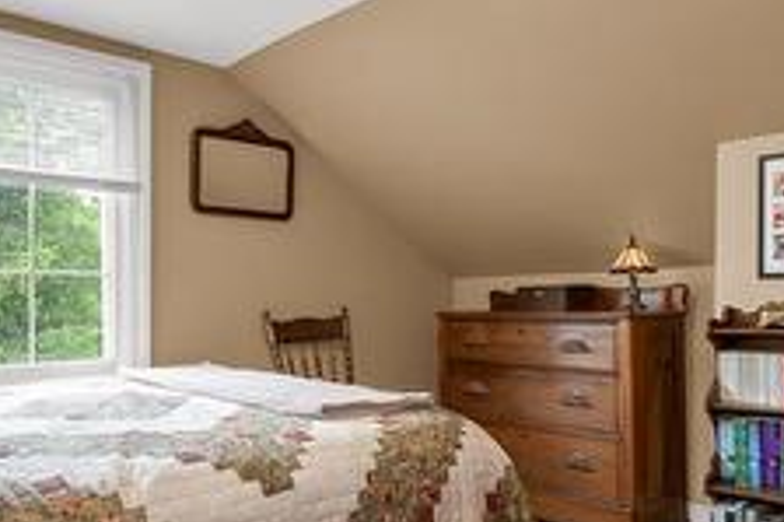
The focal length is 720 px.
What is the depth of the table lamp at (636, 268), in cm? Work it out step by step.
Edges: (633, 234), (634, 311)
Physical span ≈ 32.3 cm
Span in the image = √((634 − 633)² + (311 − 234)²) = 77 px
Distance from the camera = focal length × physical span / span in the image = 720 × 32.3 / 77 = 302.0 cm
